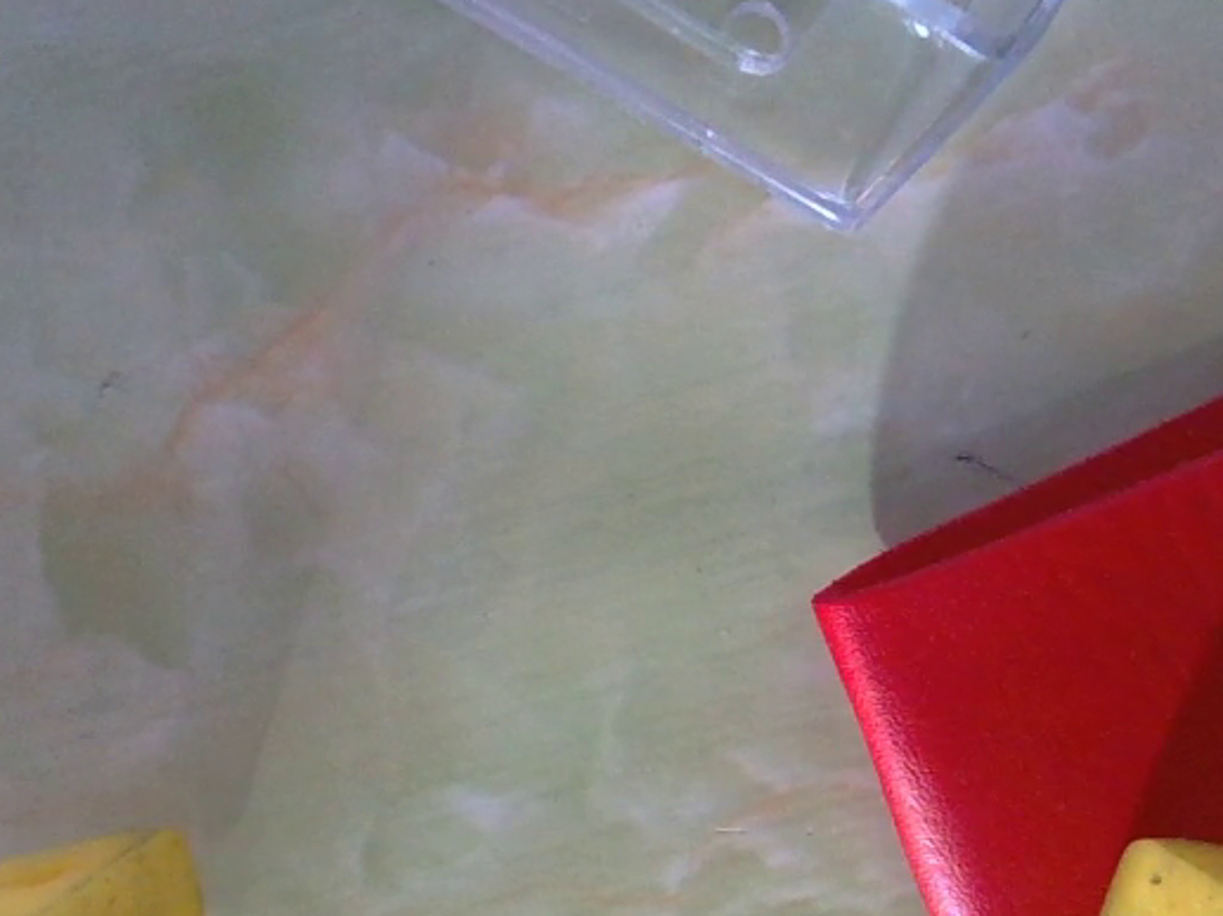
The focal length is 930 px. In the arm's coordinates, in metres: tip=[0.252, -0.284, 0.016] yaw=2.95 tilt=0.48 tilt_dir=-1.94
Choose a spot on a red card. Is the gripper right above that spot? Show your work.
Red card: at (1153, 644)
Where the gripper would land: (652, 806)
Gap right in the picture ≈ 0.046 m
Gap up in the picture ≈ 0.020 m
Picture right, in the arm's axes = (cos(yaw), sin(yaw)) = (cos(2.95), sin(2.95)) = (-0.982, 0.190)
Picture up, in the arm's axes = (-sin(yaw), cos(yaw)) = (-0.190, -0.982)
Move = gap right × picture right + gap up × picture up = 0.046 × (-0.982, 0.190) + 0.020 × (-0.190, -0.982) = (-0.049, -0.011) m
New position = tip + move = (0.252, -0.284) + (-0.049, -0.011) = (0.203, -0.295) m
Length of the move = √((-0.049)² + (-0.011)²) = 0.050 m
Lined up (within 0.02 m)? 0.050 ≥ 0.02, so no
